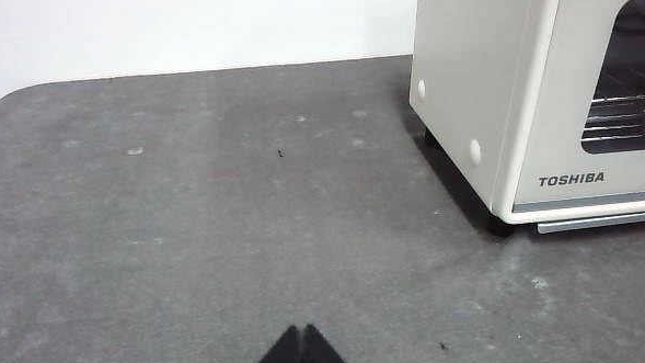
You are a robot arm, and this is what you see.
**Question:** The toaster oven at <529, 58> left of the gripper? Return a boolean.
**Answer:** false

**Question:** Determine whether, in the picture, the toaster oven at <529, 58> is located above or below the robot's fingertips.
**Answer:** The toaster oven at <529, 58> appears above the robot's fingertips in the picture.

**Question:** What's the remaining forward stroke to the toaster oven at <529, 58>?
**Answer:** 170 mm along the approach axis.

